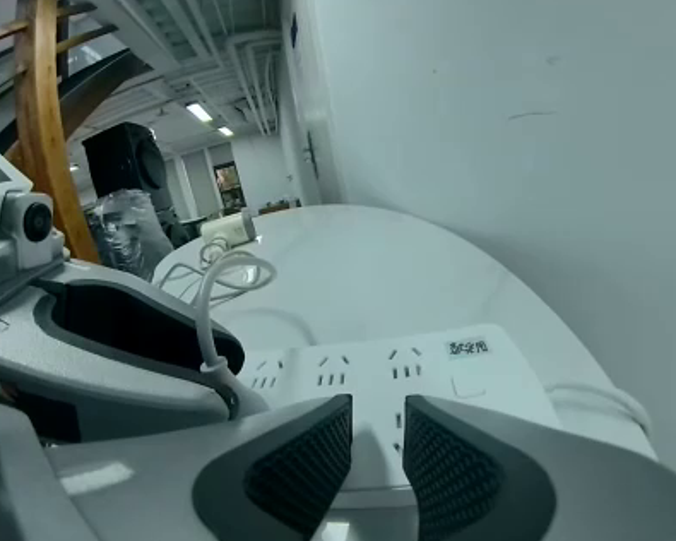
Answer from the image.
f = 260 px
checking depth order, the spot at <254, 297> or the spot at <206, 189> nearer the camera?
spot at <254, 297>
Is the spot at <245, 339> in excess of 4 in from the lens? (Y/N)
Y
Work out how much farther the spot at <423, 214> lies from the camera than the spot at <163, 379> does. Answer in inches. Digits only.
15.2
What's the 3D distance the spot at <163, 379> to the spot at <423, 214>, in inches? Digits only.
18.5
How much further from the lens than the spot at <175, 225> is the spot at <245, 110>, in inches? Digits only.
39.5
